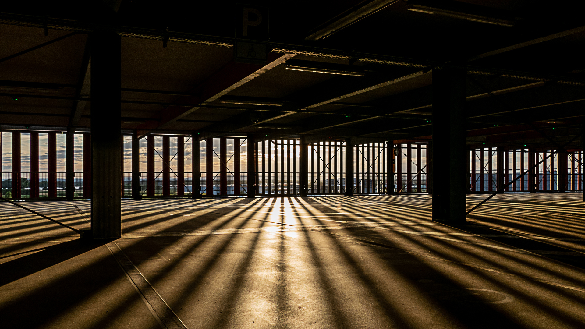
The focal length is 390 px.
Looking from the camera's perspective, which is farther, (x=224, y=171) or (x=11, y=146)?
(x=224, y=171)

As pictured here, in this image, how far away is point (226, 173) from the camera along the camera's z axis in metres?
34.3

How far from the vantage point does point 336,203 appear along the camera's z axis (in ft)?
73.9

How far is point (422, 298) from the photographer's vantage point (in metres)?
4.67

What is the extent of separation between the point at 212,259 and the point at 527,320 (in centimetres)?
477

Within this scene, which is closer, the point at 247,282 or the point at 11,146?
the point at 247,282

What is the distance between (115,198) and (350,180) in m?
26.3

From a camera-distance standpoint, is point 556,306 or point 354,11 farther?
point 354,11

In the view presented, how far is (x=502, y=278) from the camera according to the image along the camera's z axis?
5.57 meters

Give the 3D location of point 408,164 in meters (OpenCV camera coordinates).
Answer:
(12.03, 0.05, 40.53)

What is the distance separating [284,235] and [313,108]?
13.3 metres

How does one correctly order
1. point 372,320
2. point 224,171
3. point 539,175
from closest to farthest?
point 372,320 < point 224,171 < point 539,175

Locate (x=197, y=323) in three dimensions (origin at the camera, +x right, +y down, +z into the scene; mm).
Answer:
(-939, 1575, 3869)

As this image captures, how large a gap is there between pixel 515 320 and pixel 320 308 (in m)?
1.97

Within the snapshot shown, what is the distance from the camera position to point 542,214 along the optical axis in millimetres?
15406

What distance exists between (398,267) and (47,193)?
29677 mm

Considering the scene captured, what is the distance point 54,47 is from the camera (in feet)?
39.1

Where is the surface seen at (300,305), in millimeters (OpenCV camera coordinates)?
(95, 1597, 4426)

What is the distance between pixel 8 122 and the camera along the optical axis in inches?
987

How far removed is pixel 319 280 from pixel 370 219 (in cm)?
845

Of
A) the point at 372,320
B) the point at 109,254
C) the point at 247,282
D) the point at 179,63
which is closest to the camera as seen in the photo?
the point at 372,320

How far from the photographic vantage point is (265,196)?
32594 mm

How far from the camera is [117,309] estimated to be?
4.23m
